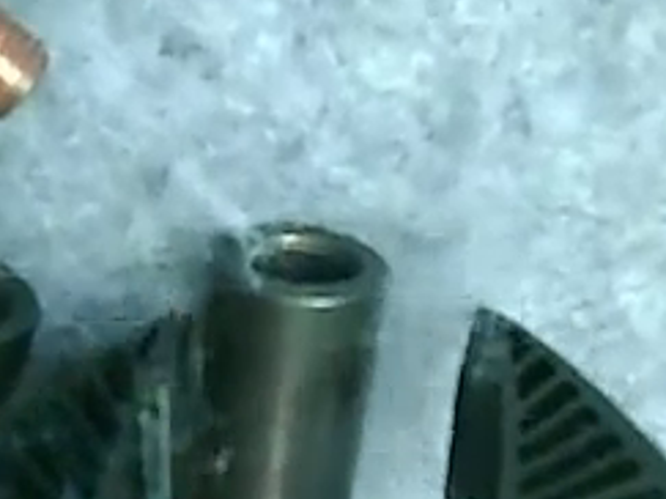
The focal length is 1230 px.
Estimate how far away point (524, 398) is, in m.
0.111
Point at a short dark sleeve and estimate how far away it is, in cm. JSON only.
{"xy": [286, 429], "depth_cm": 11.4}
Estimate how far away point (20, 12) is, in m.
0.122
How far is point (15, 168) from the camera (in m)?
0.127
